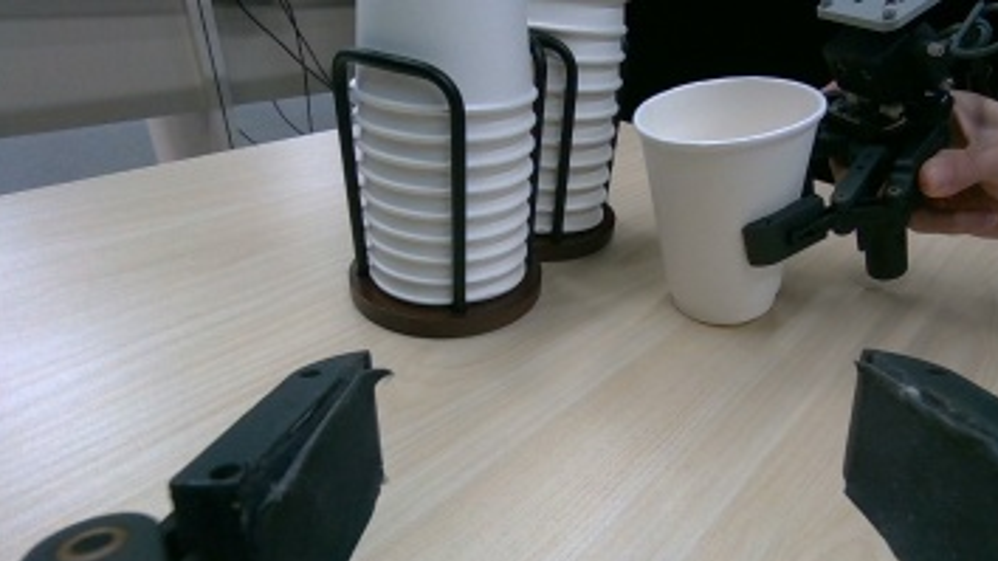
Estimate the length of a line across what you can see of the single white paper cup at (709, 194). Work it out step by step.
Physical span: about 12.6 cm
Edges: (680, 310), (740, 78)
Apparent span = sqrt((740 - 680)^2 + (310 - 78)^2) = 240 px
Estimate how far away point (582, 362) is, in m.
0.300
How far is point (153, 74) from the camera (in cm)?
130.4
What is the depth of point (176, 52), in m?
1.303
